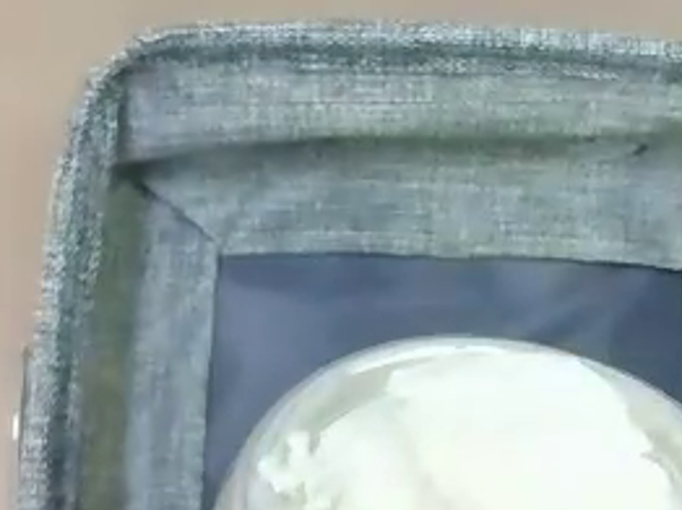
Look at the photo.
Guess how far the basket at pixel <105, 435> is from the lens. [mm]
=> 274 mm
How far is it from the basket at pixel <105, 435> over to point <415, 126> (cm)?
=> 13.0 cm
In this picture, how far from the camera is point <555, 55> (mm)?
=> 256 mm
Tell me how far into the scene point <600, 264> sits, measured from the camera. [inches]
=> 12.3 in
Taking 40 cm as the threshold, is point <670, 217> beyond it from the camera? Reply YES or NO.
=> NO
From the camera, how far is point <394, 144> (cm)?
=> 28.8 cm
